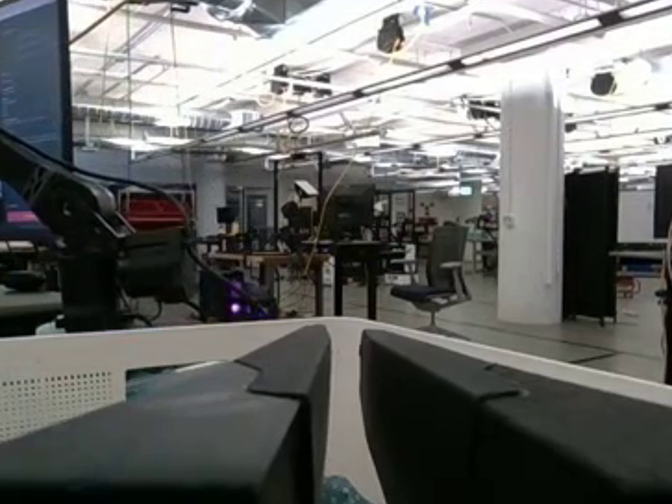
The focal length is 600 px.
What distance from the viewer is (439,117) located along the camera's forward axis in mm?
6081

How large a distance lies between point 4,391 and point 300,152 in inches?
218.16

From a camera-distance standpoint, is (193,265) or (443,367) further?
(193,265)

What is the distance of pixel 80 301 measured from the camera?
0.58 m

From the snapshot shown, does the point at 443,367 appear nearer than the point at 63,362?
Yes

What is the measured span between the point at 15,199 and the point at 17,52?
0.840 ft

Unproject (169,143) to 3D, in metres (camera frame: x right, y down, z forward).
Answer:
(-1.574, -1.018, 5.540)

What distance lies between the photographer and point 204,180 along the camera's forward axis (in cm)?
571.2

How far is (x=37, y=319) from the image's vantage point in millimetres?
1101

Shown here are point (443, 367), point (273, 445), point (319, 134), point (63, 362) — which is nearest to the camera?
point (273, 445)

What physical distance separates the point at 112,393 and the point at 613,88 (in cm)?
617.2

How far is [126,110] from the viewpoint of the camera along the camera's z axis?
5348 millimetres

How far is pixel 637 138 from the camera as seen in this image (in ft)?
19.41

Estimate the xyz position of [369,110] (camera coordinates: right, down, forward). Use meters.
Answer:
(0.313, -1.395, 5.965)

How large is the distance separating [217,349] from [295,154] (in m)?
5.51

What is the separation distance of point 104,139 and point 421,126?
10.020 ft

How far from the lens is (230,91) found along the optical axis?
5666 millimetres

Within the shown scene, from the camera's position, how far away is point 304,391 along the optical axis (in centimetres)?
7.6

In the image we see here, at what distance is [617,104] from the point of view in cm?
578.1

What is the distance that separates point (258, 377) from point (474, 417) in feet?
0.09

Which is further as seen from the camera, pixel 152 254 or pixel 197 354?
pixel 152 254

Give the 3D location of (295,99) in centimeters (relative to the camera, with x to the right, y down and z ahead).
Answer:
(-40.7, -148.2, 581.9)

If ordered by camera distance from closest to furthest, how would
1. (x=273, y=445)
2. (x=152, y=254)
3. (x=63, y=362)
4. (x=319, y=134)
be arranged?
1. (x=273, y=445)
2. (x=63, y=362)
3. (x=152, y=254)
4. (x=319, y=134)
